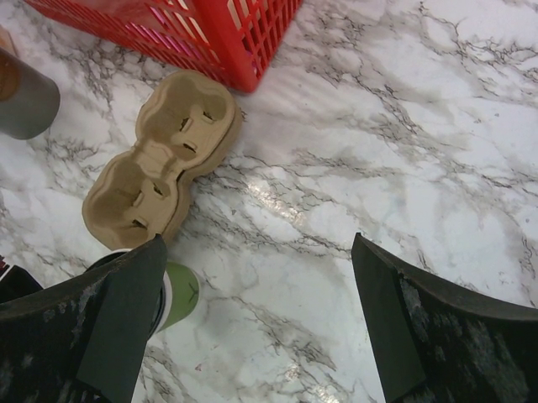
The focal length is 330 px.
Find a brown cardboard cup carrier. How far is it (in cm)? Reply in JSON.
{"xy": [164, 159], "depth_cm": 35.5}
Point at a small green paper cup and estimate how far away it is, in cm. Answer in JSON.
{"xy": [181, 294], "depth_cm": 32.0}
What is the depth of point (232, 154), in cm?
41.9
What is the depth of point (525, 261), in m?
0.33
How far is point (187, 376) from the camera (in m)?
0.38
